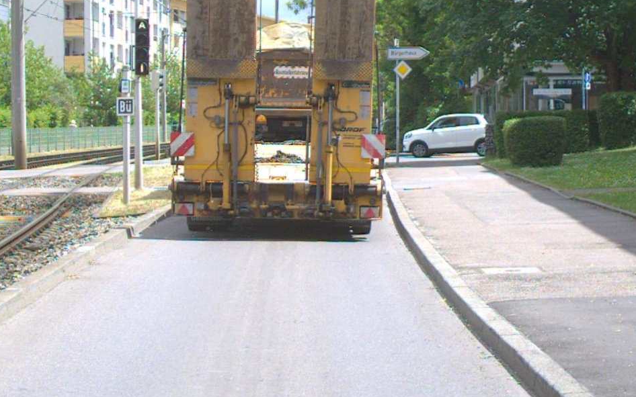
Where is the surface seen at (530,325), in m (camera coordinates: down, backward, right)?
(0.83, -15.22, 1.40)

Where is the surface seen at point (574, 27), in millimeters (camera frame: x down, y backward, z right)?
(-5053, -68382, 7606)

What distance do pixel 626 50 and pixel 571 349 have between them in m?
59.6

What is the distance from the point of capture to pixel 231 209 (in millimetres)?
27177

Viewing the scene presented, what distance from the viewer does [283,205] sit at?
1072 inches

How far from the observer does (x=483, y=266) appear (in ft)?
69.2

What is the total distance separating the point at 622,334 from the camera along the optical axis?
1448cm

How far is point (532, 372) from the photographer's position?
13.5 metres

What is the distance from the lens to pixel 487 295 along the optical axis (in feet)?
58.0

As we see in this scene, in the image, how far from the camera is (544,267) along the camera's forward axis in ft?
68.1

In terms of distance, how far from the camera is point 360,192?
27.1 meters

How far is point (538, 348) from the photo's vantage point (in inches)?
542

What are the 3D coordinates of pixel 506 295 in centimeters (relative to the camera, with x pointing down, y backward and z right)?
(75, -1787, 146)
